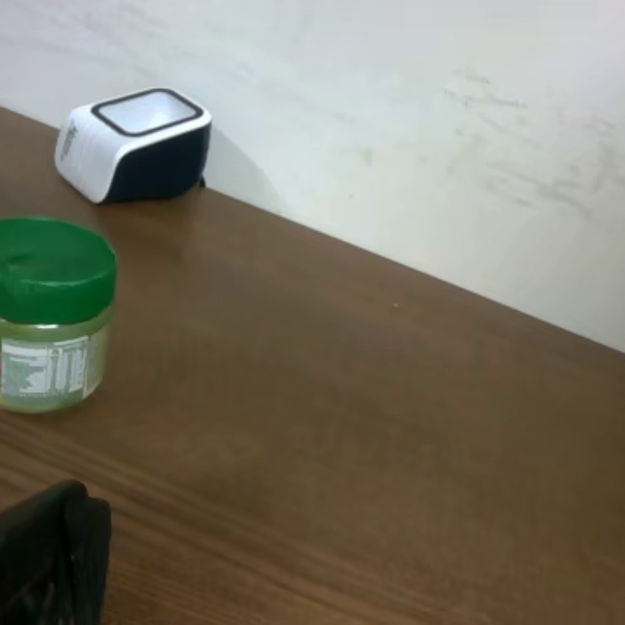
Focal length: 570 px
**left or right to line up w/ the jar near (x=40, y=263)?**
left

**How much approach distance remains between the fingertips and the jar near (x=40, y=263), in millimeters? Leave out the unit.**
178

